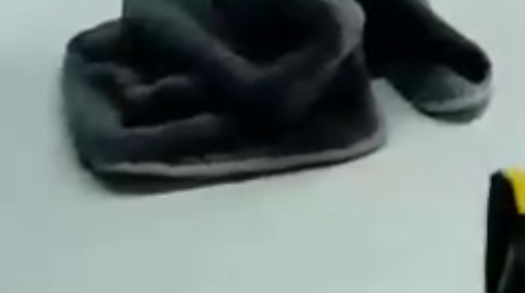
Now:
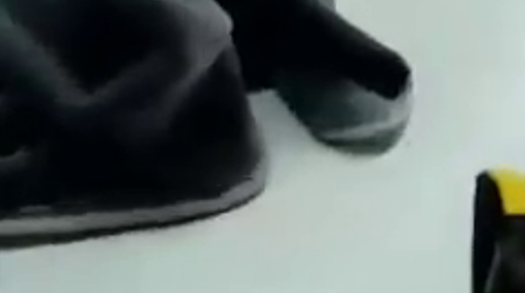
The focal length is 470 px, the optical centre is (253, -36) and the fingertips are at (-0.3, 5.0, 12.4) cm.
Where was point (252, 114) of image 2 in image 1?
[371, 90]
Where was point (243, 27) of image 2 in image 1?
[362, 27]
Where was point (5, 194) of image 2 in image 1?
[196, 145]
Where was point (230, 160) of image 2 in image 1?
[353, 123]
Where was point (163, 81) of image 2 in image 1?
[318, 60]
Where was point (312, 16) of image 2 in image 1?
[417, 18]
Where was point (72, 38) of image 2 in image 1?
[239, 31]
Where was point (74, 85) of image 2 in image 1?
[247, 65]
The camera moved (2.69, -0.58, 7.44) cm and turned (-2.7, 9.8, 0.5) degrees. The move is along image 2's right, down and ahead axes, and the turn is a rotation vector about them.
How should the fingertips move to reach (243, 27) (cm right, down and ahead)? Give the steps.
Match in image 1: (362, 27)
Lens distortion: too large to triangulate
Depth by eye ≈ 25.5 cm
Right of the camera = (x − centre x) × depth ÷ focal length = (243 − 253) × 25.5 ÷ 470 = -0.5 cm
Down from the camera = (y − centre y) × depth ÷ focal length = (27 − (-36)) × 25.5 ÷ 470 = 3.4 cm
From the fingertips = (right, down, depth) − fingertips = (-0.5, 3.4, 25.5) − (-0.3, 5.0, 12.4) = (-0.2, -1.6, 13.1) cm
Between the fingers? no
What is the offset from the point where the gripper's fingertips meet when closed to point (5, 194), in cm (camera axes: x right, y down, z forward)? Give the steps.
Match in image 1: (196, 145)
Lens distortion: too large to triangulate
Depth by eye ≈ 14.9 cm
Right of the camera ≈ -9.7 cm
Down from the camera ≈ 9.0 cm
From the fingertips = (right, down, depth) − fingertips = (-9.7, 9.0, 14.9) − (-0.3, 5.0, 12.4) = (-9.4, 4.0, 2.5) cm
Between the fingers? no
